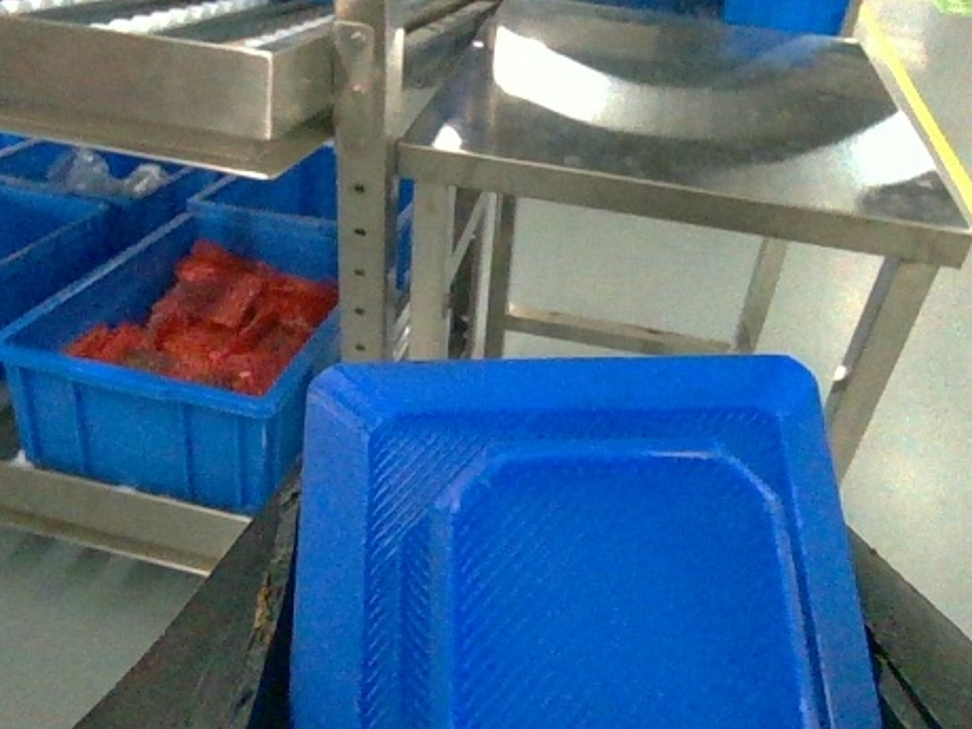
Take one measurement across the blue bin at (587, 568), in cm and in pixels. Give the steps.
True size: about 4.5 cm
Edge pixels: (296, 568), (852, 568)
Size in the image = 852 - 296 = 556 px
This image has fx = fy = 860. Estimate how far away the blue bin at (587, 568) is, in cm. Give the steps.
Depth = focal length * true size / size in the image = 860 * 4.5 / 556 = 7.0 cm
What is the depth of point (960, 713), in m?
0.064
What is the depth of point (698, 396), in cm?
7.0
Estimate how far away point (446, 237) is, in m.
0.913
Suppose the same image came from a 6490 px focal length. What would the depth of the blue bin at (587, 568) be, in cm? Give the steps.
Depth = focal length * true size / size in the image = 6490 * 4.5 / 556 = 52.5 cm
